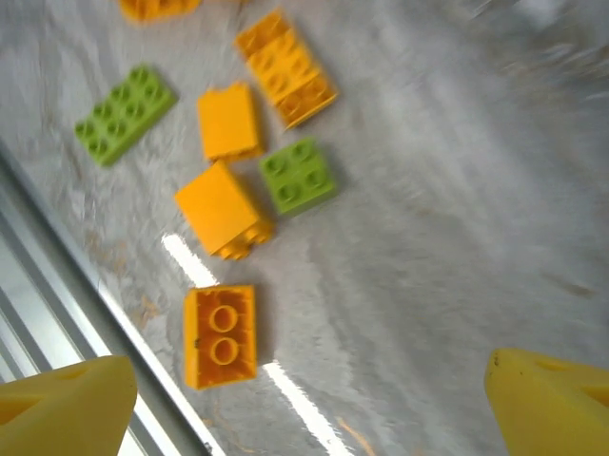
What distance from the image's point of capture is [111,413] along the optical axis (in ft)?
0.276

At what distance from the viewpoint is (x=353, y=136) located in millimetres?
209

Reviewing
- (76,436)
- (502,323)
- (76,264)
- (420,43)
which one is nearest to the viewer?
(76,436)

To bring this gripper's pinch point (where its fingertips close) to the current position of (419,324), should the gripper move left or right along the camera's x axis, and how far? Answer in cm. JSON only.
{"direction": "right", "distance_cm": 5.8}

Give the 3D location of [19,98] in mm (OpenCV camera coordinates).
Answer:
(-200, -91, 256)

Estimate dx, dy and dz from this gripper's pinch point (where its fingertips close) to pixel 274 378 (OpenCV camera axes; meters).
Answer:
(-0.018, 0.047, 0.111)

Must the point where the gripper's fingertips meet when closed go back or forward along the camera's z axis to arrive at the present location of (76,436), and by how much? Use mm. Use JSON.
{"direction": "back", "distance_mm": 21}

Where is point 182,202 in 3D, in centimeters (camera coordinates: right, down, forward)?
(-6.4, -1.3, 19.2)

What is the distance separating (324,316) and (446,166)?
0.104 meters

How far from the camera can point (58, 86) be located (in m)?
0.251

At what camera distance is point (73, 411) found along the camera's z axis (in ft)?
0.234

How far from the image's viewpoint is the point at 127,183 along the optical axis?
23.4 cm

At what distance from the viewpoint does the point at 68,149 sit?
24.5 centimetres

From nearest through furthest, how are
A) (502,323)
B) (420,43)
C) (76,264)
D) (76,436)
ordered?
(76,436) → (502,323) → (420,43) → (76,264)

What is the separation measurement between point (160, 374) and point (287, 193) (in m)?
0.132

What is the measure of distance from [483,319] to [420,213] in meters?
0.063

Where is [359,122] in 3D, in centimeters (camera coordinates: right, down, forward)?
(3.0, -6.0, 20.9)

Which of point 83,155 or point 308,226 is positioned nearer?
point 308,226

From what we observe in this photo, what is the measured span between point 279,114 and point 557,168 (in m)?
0.146

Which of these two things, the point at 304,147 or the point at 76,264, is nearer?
the point at 304,147

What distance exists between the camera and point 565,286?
181mm

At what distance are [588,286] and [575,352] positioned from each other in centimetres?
3.3

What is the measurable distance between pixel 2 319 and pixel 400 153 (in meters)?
0.269

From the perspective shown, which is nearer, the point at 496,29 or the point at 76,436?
the point at 76,436

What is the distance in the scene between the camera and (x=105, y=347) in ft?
0.724

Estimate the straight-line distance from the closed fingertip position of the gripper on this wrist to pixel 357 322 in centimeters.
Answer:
11.0

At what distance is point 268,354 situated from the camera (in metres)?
0.206
